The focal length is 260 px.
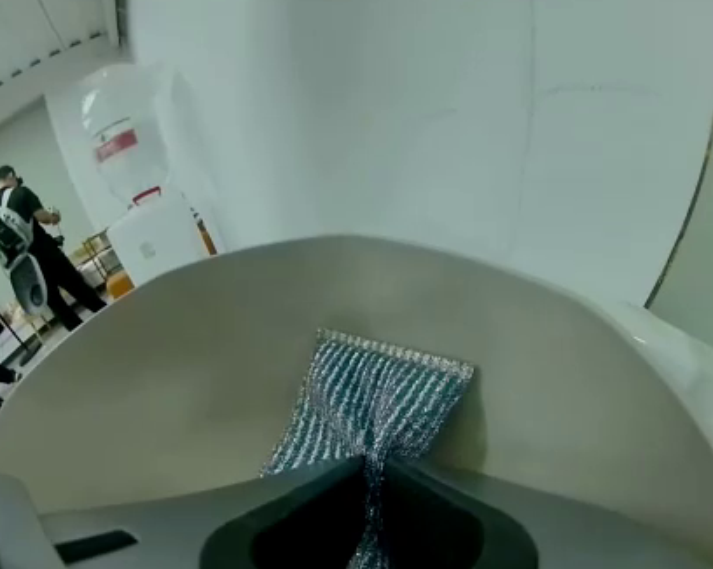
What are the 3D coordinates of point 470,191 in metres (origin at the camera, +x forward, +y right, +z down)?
(0.179, 0.080, -0.069)

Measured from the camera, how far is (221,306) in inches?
6.54

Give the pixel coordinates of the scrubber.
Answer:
(369, 412)

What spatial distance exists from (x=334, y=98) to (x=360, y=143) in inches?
2.22

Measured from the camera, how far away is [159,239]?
2.820 ft

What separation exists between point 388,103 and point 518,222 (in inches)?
5.43

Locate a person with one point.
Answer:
[23, 231]

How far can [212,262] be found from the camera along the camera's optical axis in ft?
0.547

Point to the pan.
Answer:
(152, 398)

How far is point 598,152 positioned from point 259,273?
209 mm

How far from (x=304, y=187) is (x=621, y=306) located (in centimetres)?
37.2

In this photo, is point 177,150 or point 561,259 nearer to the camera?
point 561,259

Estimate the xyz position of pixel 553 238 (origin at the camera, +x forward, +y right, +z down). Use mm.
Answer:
(143, 123, -34)

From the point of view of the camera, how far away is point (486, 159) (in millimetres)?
159

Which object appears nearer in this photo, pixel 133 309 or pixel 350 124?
pixel 133 309

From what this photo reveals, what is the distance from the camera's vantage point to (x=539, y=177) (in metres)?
0.136

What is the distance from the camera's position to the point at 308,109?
0.282 meters

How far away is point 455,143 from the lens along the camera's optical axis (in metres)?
0.172

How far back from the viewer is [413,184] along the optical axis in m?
0.218

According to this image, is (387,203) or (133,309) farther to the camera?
(387,203)
